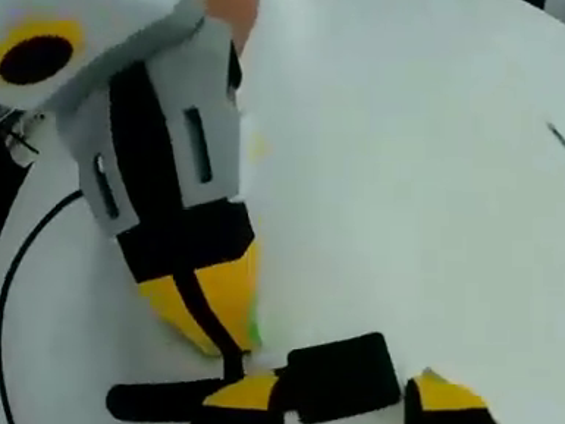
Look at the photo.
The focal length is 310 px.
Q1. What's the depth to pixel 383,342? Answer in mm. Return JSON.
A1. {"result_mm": 124}

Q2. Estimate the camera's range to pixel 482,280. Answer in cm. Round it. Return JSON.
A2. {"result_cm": 13}

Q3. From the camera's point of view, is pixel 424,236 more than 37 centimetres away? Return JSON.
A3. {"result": false}

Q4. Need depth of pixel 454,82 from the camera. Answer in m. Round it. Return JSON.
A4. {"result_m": 0.25}

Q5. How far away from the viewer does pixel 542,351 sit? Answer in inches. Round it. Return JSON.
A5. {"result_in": 4}

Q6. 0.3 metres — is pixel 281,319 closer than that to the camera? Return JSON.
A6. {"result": true}

